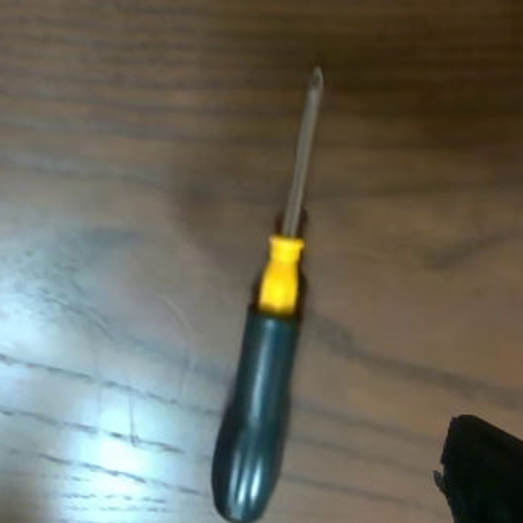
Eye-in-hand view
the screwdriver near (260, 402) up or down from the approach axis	down
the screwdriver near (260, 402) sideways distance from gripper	right: 0.9 inches
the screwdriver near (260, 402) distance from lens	6.5 inches
